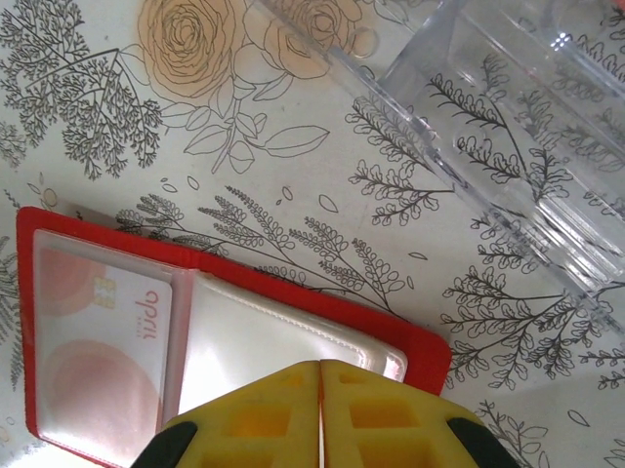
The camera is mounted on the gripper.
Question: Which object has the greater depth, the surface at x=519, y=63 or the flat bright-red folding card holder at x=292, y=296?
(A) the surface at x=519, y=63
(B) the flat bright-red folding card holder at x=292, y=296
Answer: (B)

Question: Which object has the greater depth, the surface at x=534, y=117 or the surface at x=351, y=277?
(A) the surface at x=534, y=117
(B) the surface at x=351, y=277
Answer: (B)

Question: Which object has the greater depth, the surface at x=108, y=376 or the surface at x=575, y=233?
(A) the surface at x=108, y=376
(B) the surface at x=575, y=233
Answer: (A)

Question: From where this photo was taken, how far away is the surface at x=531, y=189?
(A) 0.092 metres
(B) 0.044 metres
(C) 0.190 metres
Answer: (A)

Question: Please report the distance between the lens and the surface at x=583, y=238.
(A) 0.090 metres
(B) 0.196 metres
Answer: (A)

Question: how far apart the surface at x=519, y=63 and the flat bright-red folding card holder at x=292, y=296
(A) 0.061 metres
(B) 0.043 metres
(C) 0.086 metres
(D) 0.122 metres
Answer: (C)

